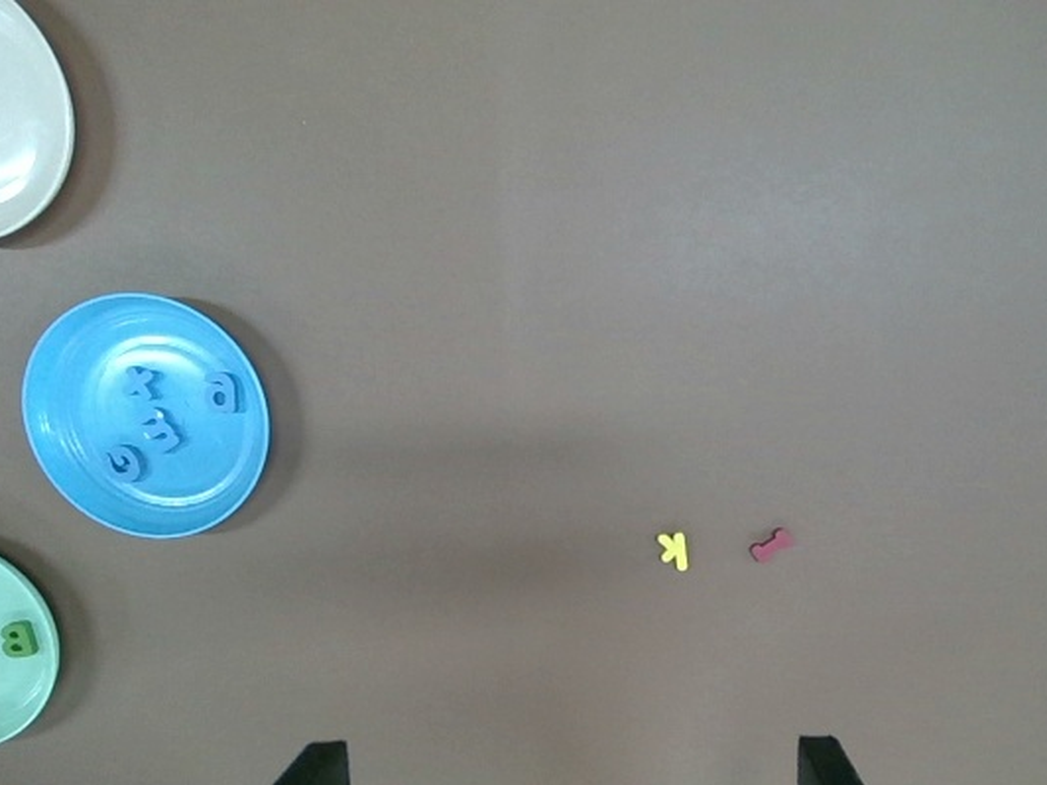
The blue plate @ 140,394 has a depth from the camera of 24.4 in.
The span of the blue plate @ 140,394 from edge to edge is 7.8 in.
